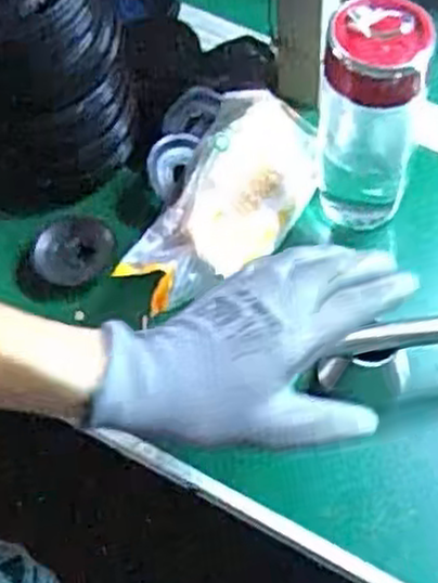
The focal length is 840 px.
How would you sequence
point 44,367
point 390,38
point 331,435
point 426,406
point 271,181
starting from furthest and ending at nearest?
point 271,181 → point 426,406 → point 390,38 → point 331,435 → point 44,367

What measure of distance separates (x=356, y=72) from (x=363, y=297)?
0.146 metres

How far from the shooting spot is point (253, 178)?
2.068 ft

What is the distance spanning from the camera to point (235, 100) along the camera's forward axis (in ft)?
2.167

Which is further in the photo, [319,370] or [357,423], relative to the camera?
[319,370]

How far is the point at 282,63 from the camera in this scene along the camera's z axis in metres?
0.703

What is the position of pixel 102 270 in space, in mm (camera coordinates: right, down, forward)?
(-84, -15, 625)

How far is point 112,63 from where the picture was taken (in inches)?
25.12

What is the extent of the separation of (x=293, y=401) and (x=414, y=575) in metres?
0.171

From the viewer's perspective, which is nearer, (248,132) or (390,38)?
(390,38)

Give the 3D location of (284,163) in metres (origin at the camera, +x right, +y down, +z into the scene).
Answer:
(0.050, -0.097, 0.645)

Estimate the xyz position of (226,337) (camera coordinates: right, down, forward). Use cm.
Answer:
(0.4, 2.4, 44.3)

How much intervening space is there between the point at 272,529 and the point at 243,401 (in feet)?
0.467

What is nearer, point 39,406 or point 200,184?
point 39,406

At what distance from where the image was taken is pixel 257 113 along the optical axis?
0.640 meters

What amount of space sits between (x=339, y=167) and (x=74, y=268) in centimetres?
20.9

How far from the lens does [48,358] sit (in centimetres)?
41.5

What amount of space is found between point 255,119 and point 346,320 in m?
0.234

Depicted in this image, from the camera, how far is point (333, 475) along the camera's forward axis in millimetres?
566

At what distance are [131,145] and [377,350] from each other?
0.279 meters

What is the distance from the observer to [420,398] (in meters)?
0.580

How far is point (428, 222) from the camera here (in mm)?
645

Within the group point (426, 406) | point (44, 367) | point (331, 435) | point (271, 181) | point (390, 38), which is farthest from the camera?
point (271, 181)
